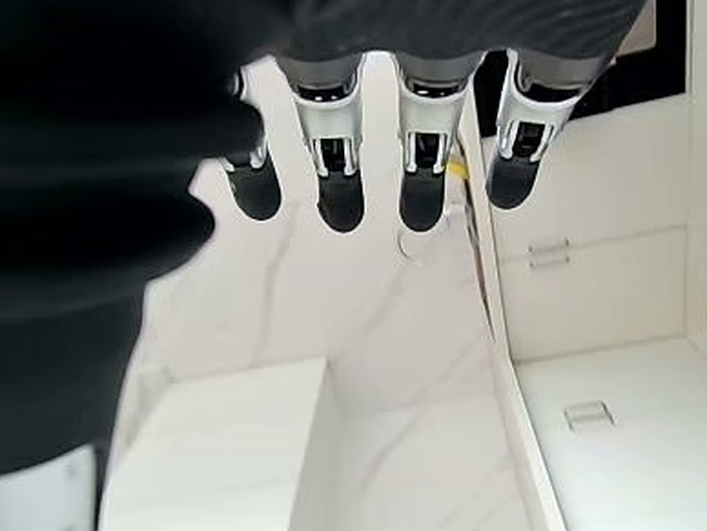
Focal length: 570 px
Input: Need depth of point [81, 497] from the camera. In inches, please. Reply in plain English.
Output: Approximately 3.1 inches.
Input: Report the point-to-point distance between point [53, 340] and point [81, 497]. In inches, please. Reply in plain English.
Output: Close to 1.1 inches.
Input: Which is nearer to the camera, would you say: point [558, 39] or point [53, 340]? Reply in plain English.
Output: Point [53, 340] is closest.
